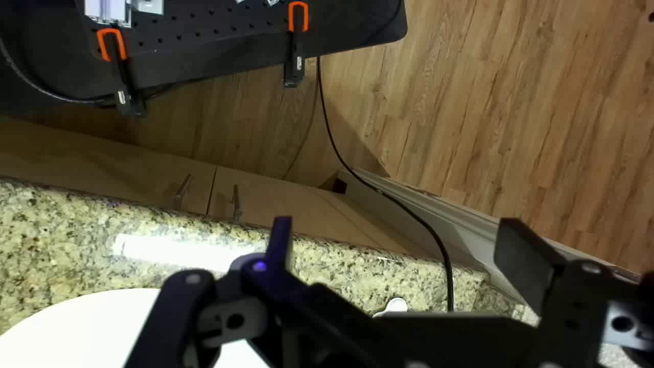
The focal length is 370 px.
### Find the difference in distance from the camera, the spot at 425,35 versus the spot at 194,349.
1221 millimeters more distance.

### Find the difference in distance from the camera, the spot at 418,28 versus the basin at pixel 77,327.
846 millimeters more distance.

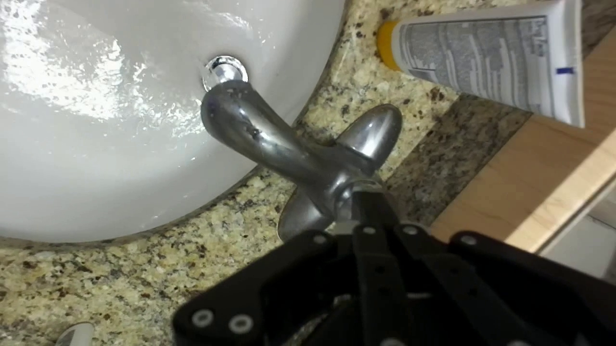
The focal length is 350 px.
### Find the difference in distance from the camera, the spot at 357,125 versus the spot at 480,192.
49 millimeters more distance.

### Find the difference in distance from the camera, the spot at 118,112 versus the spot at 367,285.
184 millimeters more distance.

